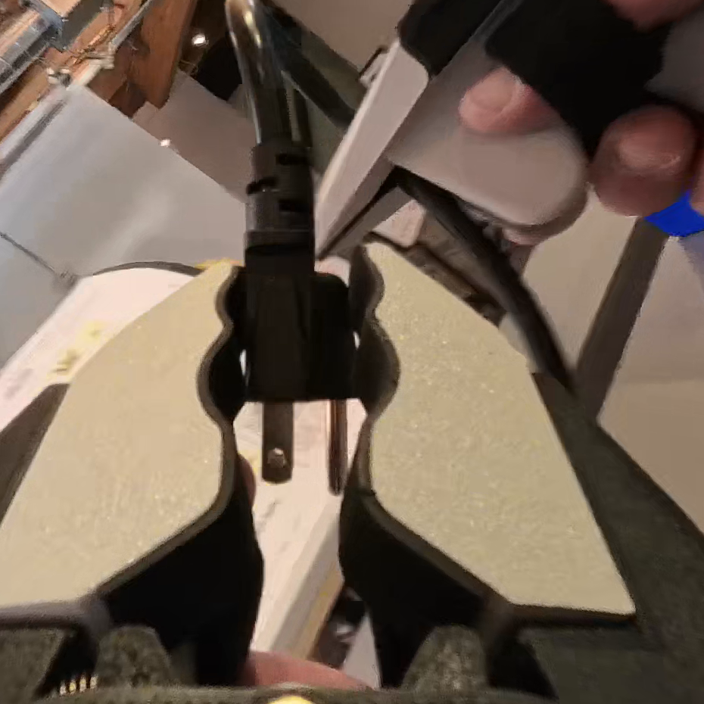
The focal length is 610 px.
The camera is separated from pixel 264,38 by 12.4 centimetres.
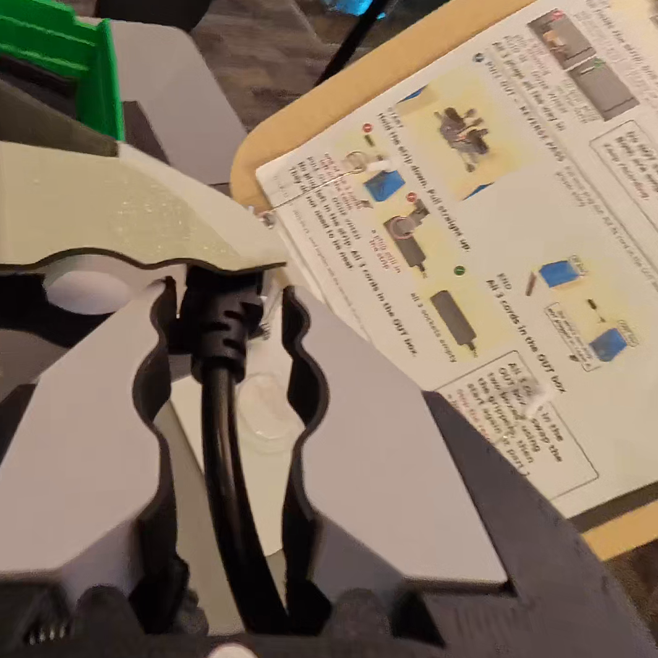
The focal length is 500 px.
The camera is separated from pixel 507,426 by 31.9 centimetres.
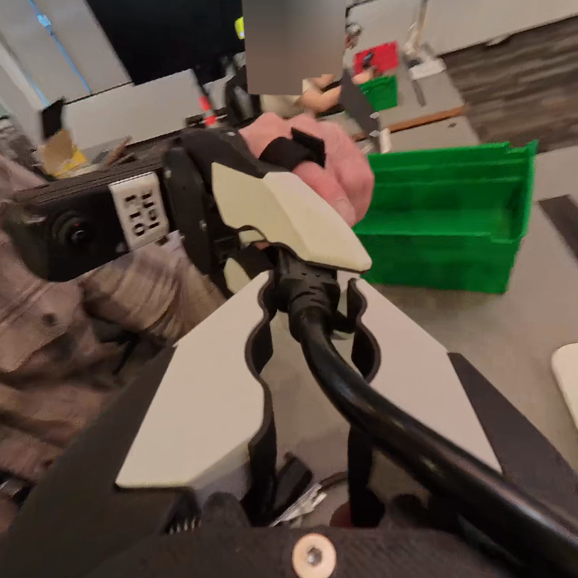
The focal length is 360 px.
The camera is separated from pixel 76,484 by 6.3 centimetres.
